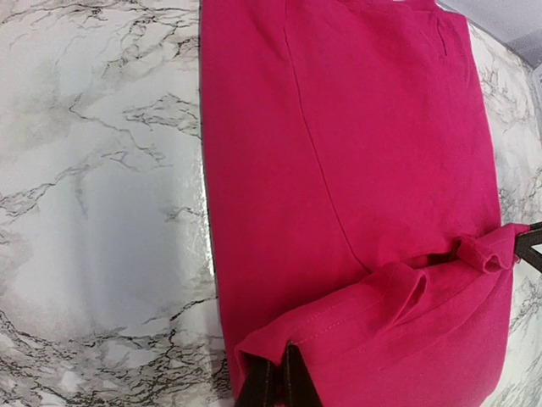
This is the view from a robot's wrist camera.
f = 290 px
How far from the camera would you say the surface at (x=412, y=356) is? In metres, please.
It's 0.16 metres away.
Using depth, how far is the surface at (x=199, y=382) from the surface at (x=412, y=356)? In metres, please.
It's about 0.14 metres.
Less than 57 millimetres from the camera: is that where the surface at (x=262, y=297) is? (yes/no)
no
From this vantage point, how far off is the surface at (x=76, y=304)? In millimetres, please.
It's roughly 114 millimetres from the lens.
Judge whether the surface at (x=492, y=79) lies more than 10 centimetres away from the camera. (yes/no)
yes
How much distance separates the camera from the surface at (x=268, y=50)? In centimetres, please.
That's 15 centimetres.
